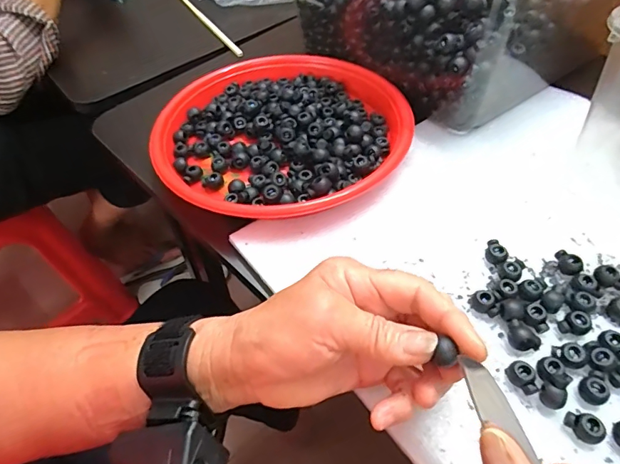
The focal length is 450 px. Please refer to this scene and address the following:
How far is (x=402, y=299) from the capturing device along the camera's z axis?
0.826 feet

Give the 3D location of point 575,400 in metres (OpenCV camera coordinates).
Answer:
(0.160, 0.101, 0.283)

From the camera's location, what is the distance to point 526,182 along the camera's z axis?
392mm

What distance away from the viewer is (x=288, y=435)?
3.085ft

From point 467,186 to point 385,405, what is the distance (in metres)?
0.220

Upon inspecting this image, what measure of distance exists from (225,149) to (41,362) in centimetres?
23.1

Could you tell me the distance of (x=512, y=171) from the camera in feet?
1.315

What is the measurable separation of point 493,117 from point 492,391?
0.882ft

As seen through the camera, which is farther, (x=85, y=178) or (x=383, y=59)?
(x=85, y=178)

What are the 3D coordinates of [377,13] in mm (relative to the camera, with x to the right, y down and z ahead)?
(63, -207, 420)

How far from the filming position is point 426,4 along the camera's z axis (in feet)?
1.237

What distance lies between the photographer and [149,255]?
3.979ft

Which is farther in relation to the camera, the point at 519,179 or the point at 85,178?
the point at 85,178

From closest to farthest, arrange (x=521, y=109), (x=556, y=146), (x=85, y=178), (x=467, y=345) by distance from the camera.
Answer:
1. (x=467, y=345)
2. (x=556, y=146)
3. (x=521, y=109)
4. (x=85, y=178)

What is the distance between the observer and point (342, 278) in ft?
0.845

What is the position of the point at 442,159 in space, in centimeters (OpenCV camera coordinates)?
(12.1, -6.7, 41.6)

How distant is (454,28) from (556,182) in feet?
0.517

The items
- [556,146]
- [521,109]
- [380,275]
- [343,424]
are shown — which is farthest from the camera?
[343,424]

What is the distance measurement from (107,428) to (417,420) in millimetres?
196

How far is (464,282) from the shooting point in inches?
13.09

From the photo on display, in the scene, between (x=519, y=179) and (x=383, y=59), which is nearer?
(x=519, y=179)

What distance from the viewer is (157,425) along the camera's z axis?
0.861 ft

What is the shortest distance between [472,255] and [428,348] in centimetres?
13.3
